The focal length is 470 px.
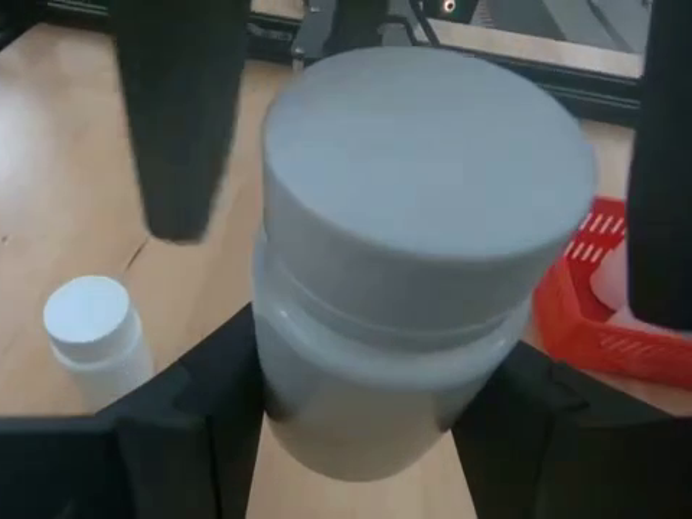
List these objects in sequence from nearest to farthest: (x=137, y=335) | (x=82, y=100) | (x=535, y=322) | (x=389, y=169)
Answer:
1. (x=389, y=169)
2. (x=137, y=335)
3. (x=535, y=322)
4. (x=82, y=100)

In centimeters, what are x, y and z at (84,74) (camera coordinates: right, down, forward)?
(-25.4, -18.1, 43.3)

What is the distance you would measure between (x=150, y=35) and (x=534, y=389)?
2.68 inches

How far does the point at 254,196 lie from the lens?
0.36 metres

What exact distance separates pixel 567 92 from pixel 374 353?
54.4cm

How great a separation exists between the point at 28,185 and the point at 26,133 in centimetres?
6.8

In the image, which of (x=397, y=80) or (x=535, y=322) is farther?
(x=535, y=322)

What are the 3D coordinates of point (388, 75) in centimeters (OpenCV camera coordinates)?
(0.5, -2.4, 6.3)

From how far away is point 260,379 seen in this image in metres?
0.09

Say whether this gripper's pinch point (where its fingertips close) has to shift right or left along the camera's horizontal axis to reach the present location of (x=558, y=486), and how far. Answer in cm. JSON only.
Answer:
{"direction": "right", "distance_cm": 2.8}

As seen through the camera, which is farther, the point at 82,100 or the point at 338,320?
the point at 82,100

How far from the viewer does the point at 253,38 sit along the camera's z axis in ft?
1.61

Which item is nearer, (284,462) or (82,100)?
(284,462)

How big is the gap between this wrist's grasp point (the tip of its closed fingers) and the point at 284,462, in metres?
0.15

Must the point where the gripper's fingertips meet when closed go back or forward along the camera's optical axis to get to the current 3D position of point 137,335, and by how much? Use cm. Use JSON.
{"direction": "forward", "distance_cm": 10.1}

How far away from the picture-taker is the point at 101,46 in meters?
0.47

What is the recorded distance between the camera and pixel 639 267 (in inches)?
2.36

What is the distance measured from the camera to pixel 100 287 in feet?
0.66

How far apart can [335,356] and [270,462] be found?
198 mm

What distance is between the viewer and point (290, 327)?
6.3cm

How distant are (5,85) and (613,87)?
0.62m

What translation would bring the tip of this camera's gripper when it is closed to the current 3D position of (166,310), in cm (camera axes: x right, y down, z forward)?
(-11.0, 1.2, 17.0)

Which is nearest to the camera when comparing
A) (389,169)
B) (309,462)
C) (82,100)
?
(389,169)

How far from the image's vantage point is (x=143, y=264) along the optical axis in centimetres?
29.9

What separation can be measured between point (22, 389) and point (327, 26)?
444 millimetres

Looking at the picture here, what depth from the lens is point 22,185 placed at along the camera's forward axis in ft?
1.07

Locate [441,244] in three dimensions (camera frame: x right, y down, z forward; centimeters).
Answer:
(0.9, -0.1, 4.8)
